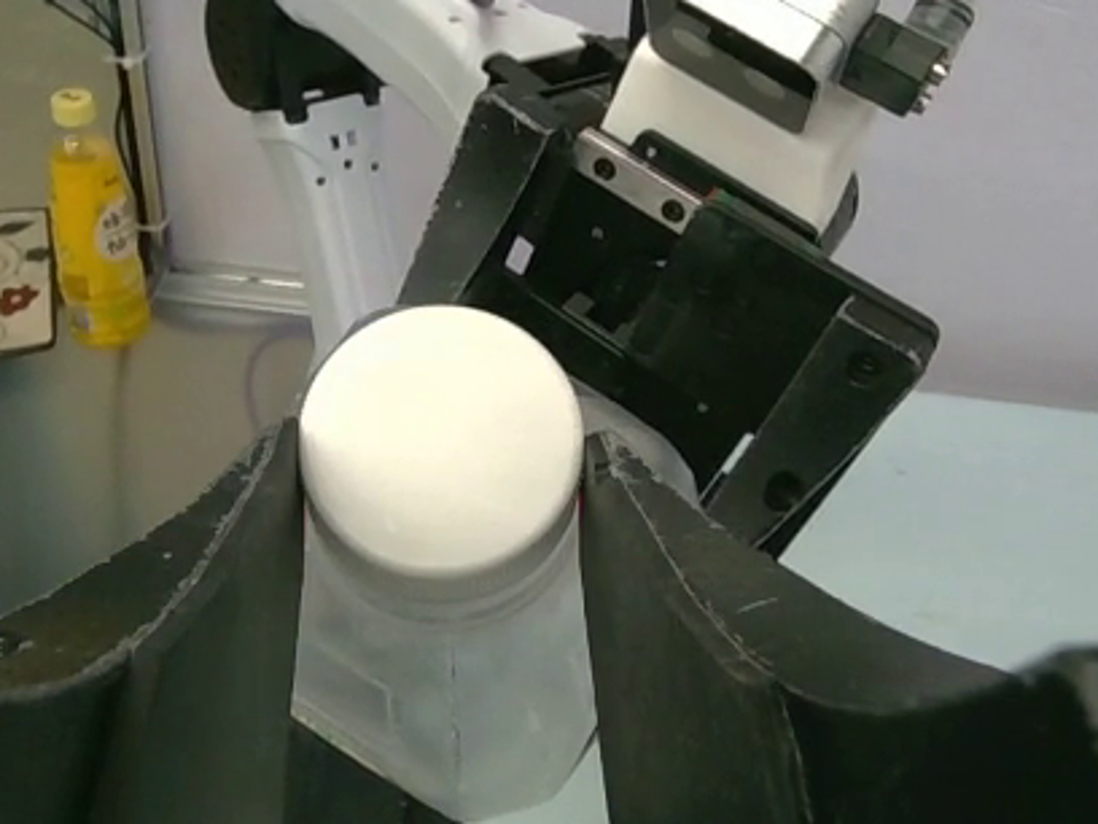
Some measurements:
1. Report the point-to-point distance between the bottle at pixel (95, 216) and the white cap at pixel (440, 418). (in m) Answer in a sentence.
My estimate is 0.732 m.
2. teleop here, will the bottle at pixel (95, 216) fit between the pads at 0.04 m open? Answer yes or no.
No
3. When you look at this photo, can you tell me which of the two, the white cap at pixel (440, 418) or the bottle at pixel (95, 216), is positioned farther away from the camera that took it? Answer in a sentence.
The bottle is deeper.
